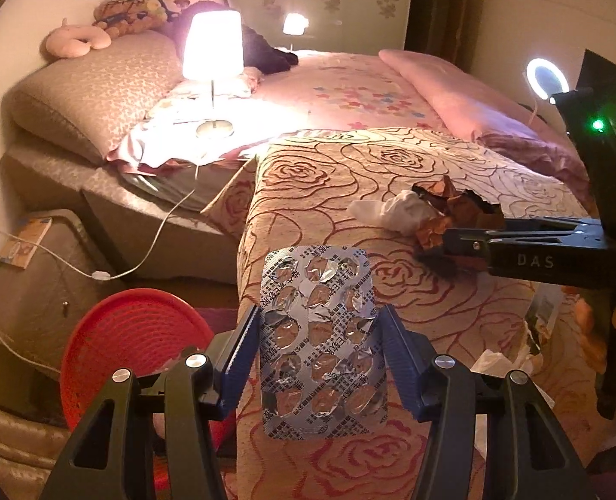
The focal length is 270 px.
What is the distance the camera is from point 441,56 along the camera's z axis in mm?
2681

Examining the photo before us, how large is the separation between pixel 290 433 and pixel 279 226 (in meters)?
0.161

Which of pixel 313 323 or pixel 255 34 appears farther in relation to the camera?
pixel 255 34

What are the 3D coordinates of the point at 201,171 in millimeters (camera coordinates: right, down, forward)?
(-273, -199, 617)

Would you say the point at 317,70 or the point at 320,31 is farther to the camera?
the point at 320,31

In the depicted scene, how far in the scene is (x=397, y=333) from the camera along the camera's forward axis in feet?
0.306

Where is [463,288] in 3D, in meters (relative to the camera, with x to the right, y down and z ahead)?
(0.127, 0.032, 0.190)

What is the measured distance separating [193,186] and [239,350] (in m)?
0.643

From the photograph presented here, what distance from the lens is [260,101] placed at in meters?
0.811

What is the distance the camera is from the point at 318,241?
214 mm

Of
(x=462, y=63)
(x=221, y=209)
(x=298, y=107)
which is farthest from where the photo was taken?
(x=462, y=63)

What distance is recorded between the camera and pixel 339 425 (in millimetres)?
94

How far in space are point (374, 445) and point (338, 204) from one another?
200mm

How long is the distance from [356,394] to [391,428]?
0.058m

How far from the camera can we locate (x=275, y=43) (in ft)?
8.296

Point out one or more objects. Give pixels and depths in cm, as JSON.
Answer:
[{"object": "emptied foil blister pack", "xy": [323, 338], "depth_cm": 11.1}, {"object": "red basket", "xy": [134, 338], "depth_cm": 24.9}]

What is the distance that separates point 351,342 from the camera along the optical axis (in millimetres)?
110

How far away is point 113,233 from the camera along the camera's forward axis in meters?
0.653
